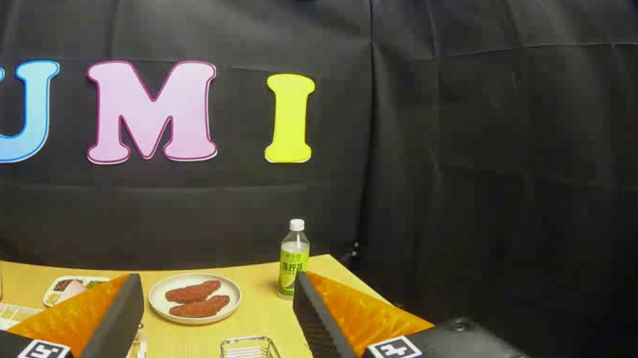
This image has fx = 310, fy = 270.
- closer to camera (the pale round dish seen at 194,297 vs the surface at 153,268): The pale round dish seen at 194,297
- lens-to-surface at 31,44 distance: 442 millimetres
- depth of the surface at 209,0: 689 millimetres
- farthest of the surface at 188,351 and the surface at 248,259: The surface at 248,259
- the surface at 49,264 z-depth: 570 millimetres
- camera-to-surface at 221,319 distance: 538 millimetres
